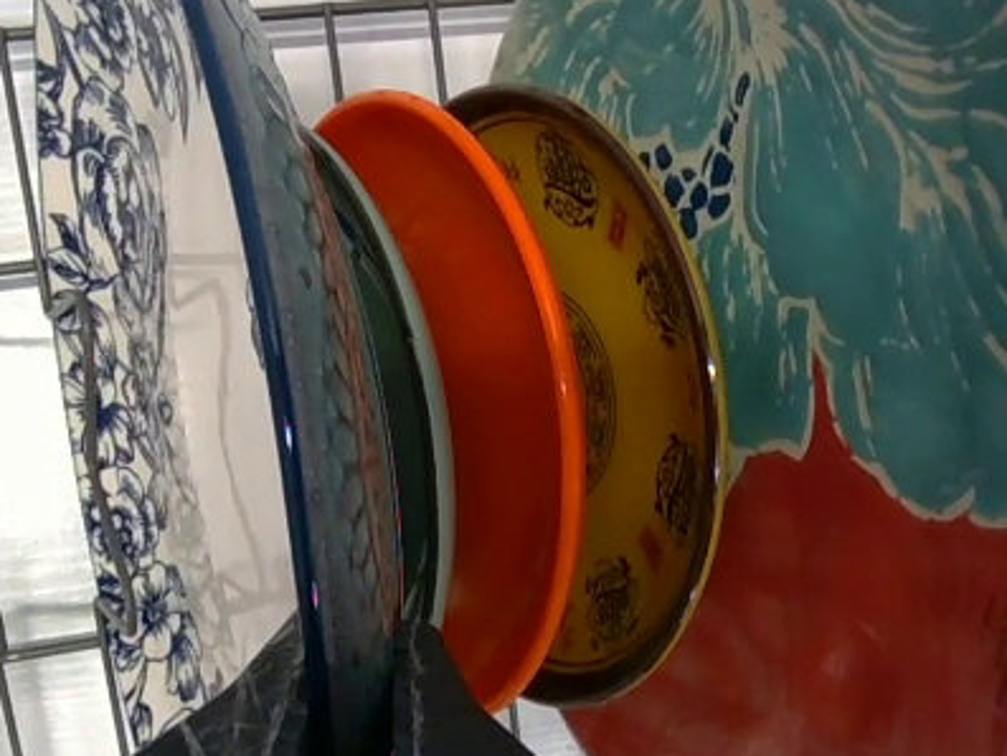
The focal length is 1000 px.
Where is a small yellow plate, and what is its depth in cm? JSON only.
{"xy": [632, 394], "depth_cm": 20.8}
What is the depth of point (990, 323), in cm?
14.6
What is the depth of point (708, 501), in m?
0.194
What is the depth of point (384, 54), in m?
0.306
